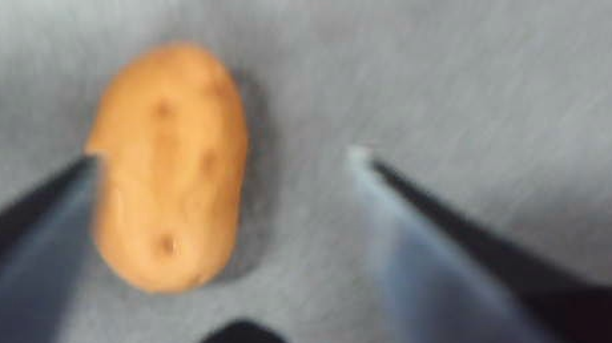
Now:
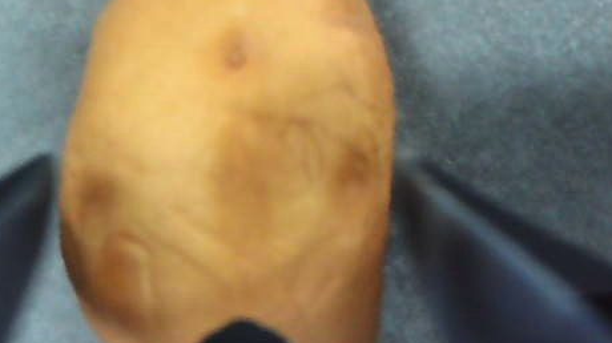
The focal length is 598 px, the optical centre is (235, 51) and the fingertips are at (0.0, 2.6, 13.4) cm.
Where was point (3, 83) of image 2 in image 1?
[45, 129]
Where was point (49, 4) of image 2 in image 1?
[74, 86]
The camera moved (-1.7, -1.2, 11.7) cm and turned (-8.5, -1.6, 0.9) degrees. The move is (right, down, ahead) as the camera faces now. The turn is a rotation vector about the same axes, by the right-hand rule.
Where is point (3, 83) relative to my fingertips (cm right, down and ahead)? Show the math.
Same point in image 1: (45, 129)
Lens distortion: small
With the camera's turn undone = (45, 129) rotated by (8.5, 1.6, -0.9) degrees = (65, 42)
Disparity in x = 65 - 3 = 62 px
Pixels from centre = 65 - 235 = -170 px
Depth = (focal length × move right - pixels from centre × move ahead) / disparity = (598 × (-1.7) - (-170) × 11.7) / 62 = (-1016.6 - (-1989)) / 62 = 972.4 / 62 = 15.7 cm
Right of the camera = (x - centre x) × depth / focal length = (3 - 235) × 15.7 / 598 = -6.1 cm
Down from the camera = (y - centre y) × depth / focal length = (83 - 51) × 15.7 / 598 = 0.8 cm
Offset = (right, down, depth) - fingertips = (-6.1, 0.8, 15.7) - (0.0, 2.6, 13.4) = (-6.1, -1.8, 2.3) cm
Is that point where the fingertips would close? no
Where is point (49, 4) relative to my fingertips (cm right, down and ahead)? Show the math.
Same point in image 1: (74, 86)
Lens distortion: small
With the camera's turn undone = (74, 86) rotated by (8.5, 1.6, -0.9) degrees = (91, 0)
Disparity in x = 91 - 49 = 42 px
Pixels from centre = 91 - 235 = -144 px
Depth = (focal length × move right - pixels from centre × move ahead) / disparity = (598 × (-1.7) - (-144) × 11.7) / 42 = (-1016.6 - (-1684.8)) / 42 = 668.2 / 42 = 15.9 cm
Right of the camera = (x - centre x) × depth / focal length = (49 - 235) × 15.9 / 598 = -4.9 cm
Down from the camera = (y - centre y) × depth / focal length = (4 - 51) × 15.9 / 598 = -1.2 cm
Offset = (right, down, depth) - fingertips = (-4.9, -1.2, 15.9) - (0.0, 2.6, 13.4) = (-4.9, -3.8, 2.5) cm
Is that point where the fingertips would close? no
